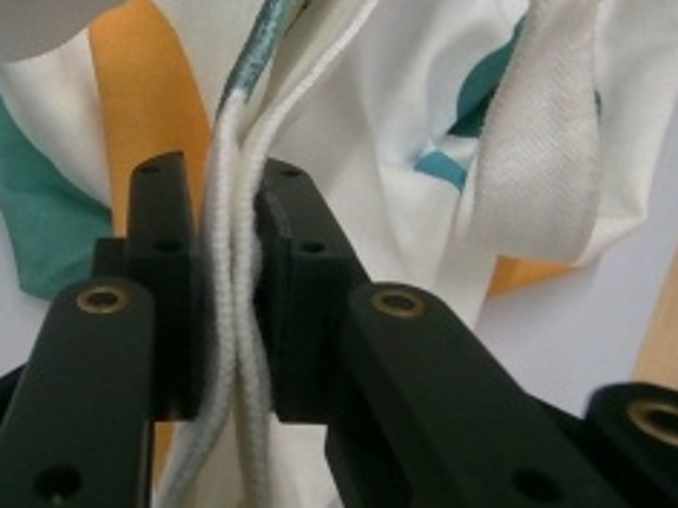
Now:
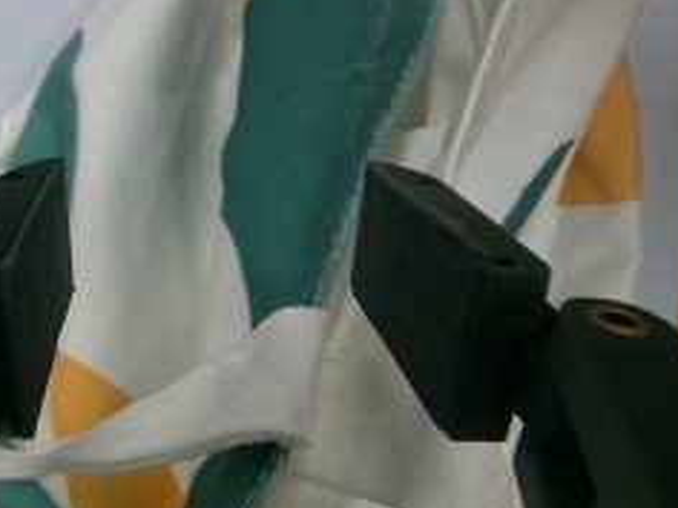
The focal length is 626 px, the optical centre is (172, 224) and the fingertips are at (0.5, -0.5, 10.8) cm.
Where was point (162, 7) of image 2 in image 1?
out of view
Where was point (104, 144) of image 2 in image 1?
out of view
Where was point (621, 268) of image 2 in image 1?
out of view
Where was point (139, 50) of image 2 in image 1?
out of view
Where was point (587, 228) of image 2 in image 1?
[646, 11]
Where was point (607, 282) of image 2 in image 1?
[662, 58]
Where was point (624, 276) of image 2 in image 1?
out of view
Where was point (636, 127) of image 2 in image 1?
out of view
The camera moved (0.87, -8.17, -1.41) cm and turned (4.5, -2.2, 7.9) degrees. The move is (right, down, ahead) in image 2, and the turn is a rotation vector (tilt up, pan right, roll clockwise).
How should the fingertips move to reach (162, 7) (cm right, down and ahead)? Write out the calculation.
Match in image 1: out of view, so can't triangulate
Depth ≈ 21.2 cm
Right of the camera = (x - centre x) · depth / focal length = (162 - 172) · 21.2 / 626 = -0.3 cm
Down from the camera = (y - centre y) · depth / focal length = (7 - 224) · 21.2 / 626 = -7.3 cm
From the fingertips = (right, down, depth) - fingertips = (-0.3, -7.3, 21.2) - (0.5, -0.5, 10.8) = (-0.8, -6.8, 10.4) cm
If I closed now, would that point be between the fingertips? no
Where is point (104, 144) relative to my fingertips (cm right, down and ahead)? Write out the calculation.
Match in image 1: out of view, so can't triangulate
Depth ≈ 18.8 cm
Right of the camera = (x - centre x) · depth / focal length = (104 - 172) · 18.8 / 626 = -2.0 cm
Down from the camera = (y - centre y) · depth / focal length = (144 - 224) · 18.8 / 626 = -2.4 cm
From the fingertips = (right, down, depth) - fingertips = (-2.0, -2.4, 18.8) - (0.5, -0.5, 10.8) = (-2.5, -1.9, 8.0) cm
If I closed now, would that point be between the fingertips? no
